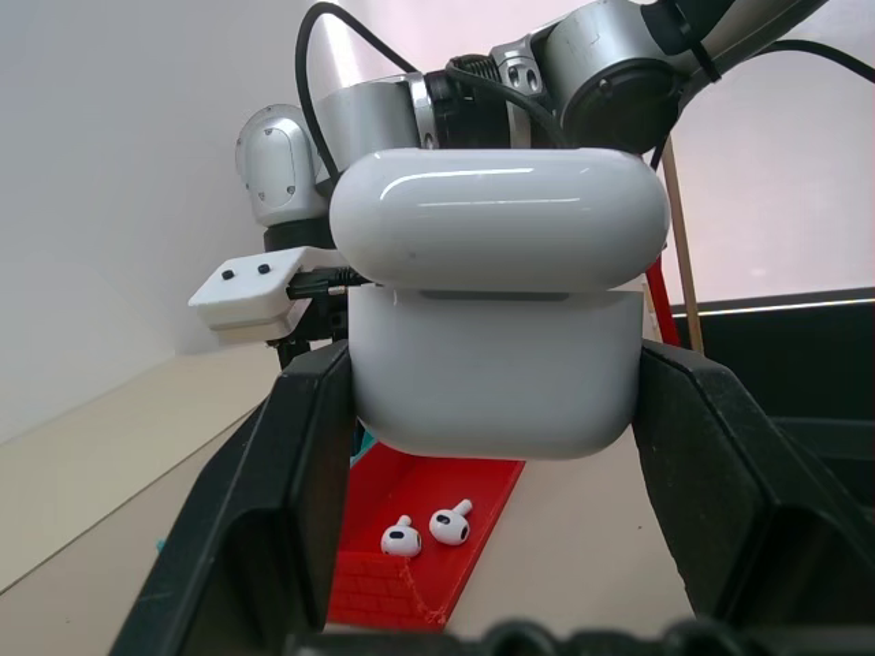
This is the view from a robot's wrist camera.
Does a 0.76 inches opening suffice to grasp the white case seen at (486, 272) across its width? No.
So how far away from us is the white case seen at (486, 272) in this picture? 79 millimeters.
